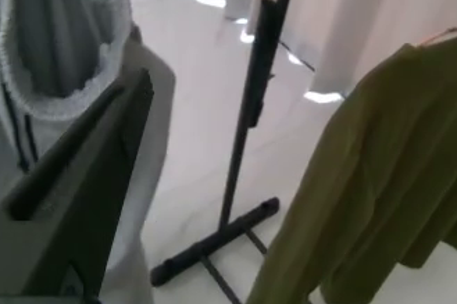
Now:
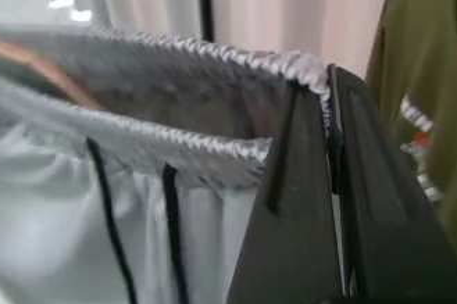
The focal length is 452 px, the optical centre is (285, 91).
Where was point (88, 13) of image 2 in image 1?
out of view
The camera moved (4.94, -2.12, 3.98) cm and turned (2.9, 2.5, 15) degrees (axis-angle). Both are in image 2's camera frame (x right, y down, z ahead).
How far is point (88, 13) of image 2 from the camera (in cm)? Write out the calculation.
In image 1: out of view, so can't triangulate
Depth by eye ≈ 215.4 cm
